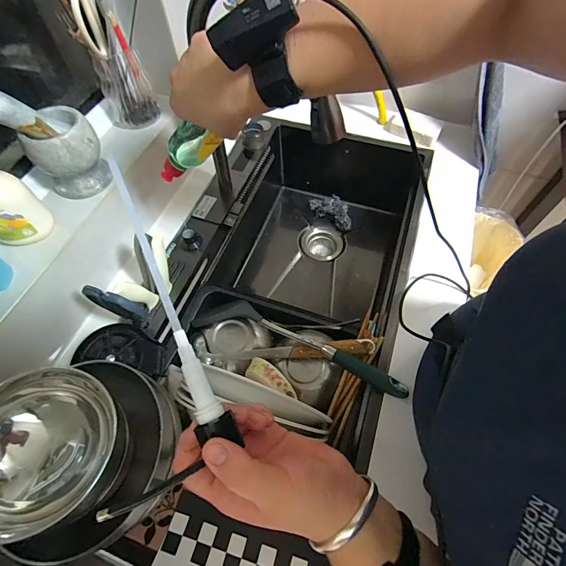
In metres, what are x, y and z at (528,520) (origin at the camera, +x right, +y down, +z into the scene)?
(0.131, 0.126, 0.182)

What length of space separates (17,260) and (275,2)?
1.646ft

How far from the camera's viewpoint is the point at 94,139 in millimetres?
507

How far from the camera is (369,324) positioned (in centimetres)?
58.6

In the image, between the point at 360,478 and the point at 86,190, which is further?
the point at 86,190

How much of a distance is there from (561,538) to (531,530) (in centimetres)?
1.4

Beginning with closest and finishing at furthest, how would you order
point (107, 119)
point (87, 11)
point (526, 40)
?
point (526, 40) → point (87, 11) → point (107, 119)

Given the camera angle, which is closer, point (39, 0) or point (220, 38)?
point (220, 38)

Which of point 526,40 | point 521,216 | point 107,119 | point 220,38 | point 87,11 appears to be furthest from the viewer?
point 521,216

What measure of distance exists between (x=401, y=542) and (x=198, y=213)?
61.7cm

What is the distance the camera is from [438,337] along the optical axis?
43.9cm

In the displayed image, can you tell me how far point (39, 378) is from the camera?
1.196 feet

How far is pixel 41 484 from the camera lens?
12.92 inches

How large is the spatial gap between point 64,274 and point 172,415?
326 mm

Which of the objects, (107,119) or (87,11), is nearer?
(87,11)

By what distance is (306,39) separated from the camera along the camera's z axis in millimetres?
287

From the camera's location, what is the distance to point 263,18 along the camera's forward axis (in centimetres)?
26.5

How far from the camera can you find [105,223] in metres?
0.606

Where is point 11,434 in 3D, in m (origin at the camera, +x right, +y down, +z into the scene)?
(-0.263, 0.147, 0.333)

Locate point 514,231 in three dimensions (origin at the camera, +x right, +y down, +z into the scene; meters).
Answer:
(0.512, -0.115, 0.760)

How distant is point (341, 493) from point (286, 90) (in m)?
0.341

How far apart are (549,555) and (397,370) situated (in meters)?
0.353

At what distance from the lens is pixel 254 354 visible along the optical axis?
0.601m
